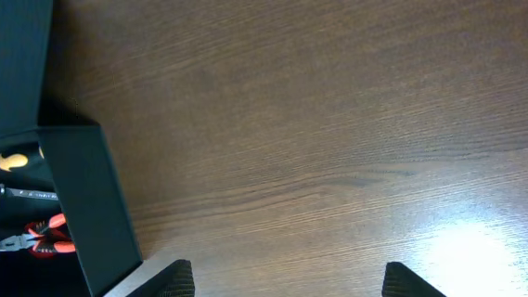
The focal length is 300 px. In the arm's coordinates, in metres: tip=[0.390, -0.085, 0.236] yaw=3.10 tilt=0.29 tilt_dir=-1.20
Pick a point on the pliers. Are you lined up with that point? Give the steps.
Pliers: at (58, 244)
Where the gripper would land: (315, 162)
Error right in the image ≈ -0.311 m
Error up in the image ≈ -0.107 m
Image right, in the arm's axes = (cos(yaw), sin(yaw)) = (cos(3.10), sin(3.10)) = (-0.999, 0.042)
Image up, in the arm's axes = (-sin(yaw), cos(yaw)) = (-0.042, -0.999)
Move = error right × image right + error up × image up = -0.311 × (-0.999, 0.042) + (-0.107) × (-0.042, -0.999) = (0.315, 0.094) m
New position = tip + move = (0.390, -0.085) + (0.315, 0.094) = (0.705, 0.009) m
Distance to move = √(0.315² + 0.094²) = 0.329 m
Lined up (within 0.02 m)? 0.329 ≥ 0.02, so no
